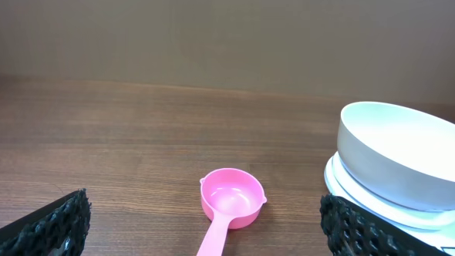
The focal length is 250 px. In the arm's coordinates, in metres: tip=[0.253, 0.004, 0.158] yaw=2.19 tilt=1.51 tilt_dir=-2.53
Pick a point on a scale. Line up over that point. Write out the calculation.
Scale: at (431, 226)
Where the gripper would land: below the image
Offset right in the image ≈ 0.250 m
Offset up in the image ≈ 0.109 m
Image right, in the arm's axes = (cos(yaw), sin(yaw)) = (cos(2.19), sin(2.19)) = (-0.580, 0.814)
Image up, in the arm's axes = (-sin(yaw), cos(yaw)) = (-0.814, -0.580)
Move = offset right × image right + offset up × image up = 0.250 × (-0.580, 0.814) + 0.109 × (-0.814, -0.580) = (-0.234, 0.140) m
Target = tip + move = (0.253, 0.004) + (-0.234, 0.140) = (0.019, 0.144) m
Distance to move = √((-0.234)² + 0.140²) = 0.273 m
Lined up before moving (within 0.02 m)? 0.273 ≥ 0.02, so no
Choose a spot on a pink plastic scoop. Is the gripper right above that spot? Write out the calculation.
Pink plastic scoop: at (232, 191)
Where the gripper would land: below the image
Offset right in the image ≈ 0.040 m
Offset up in the image ≈ 0.166 m
Image right, in the arm's axes = (cos(yaw), sin(yaw)) = (cos(2.19), sin(2.19)) = (-0.580, 0.814)
Image up, in the arm's axes = (-sin(yaw), cos(yaw)) = (-0.814, -0.580)
Move = offset right × image right + offset up × image up = 0.040 × (-0.580, 0.814) + 0.166 × (-0.814, -0.580) = (-0.158, -0.064) m
Target = tip + move = (0.253, 0.004) + (-0.158, -0.064) = (0.095, -0.060) m
Distance to move = √((-0.158)² + (-0.064)²) = 0.170 m
Lined up (within 0.02 m)? 0.170 ≥ 0.02, so no
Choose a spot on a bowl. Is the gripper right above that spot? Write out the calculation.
Bowl: at (399, 143)
Where the gripper would land: below the image
Offset right in the image ≈ 0.287 m
Offset up in the image ≈ 0.234 m
Image right, in the arm's axes = (cos(yaw), sin(yaw)) = (cos(2.19), sin(2.19)) = (-0.580, 0.814)
Image up, in the arm's axes = (-sin(yaw), cos(yaw)) = (-0.814, -0.580)
Move = offset right × image right + offset up × image up = 0.287 × (-0.580, 0.814) + 0.234 × (-0.814, -0.580) = (-0.357, 0.098) m
Target = tip + move = (0.253, 0.004) + (-0.357, 0.098) = (-0.104, 0.102) m
Distance to move = √((-0.357)² + 0.098²) = 0.370 m
Lined up (within 0.02 m)? 0.370 ≥ 0.02, so no
